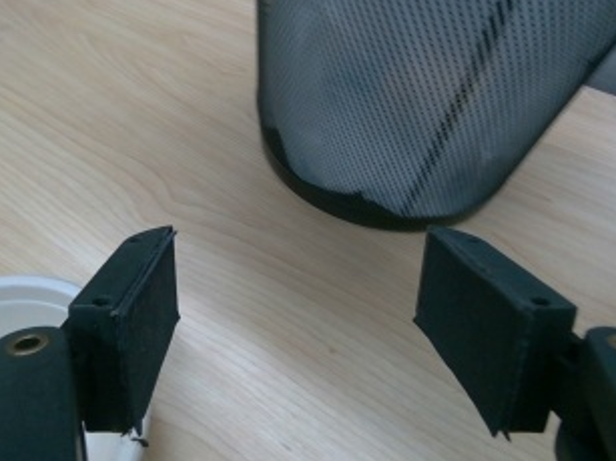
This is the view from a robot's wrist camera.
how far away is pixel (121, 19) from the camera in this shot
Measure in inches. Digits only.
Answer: 17.4
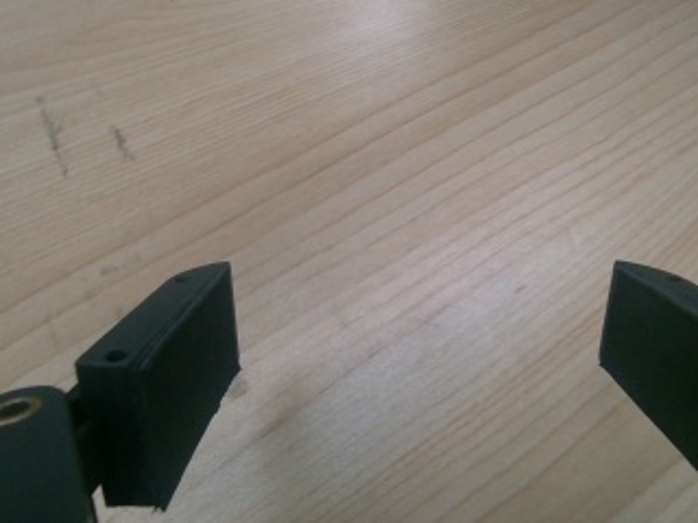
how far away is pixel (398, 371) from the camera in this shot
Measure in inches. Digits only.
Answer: 5.5
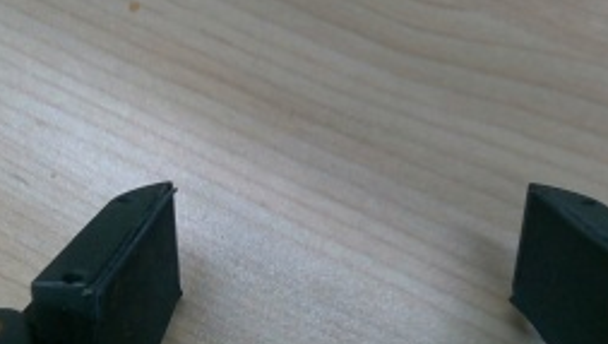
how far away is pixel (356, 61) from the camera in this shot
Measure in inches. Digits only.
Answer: 5.3
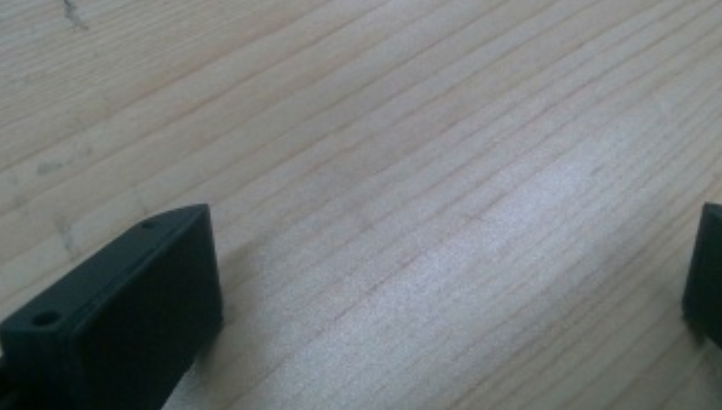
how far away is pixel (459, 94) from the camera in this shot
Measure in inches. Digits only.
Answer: 4.8
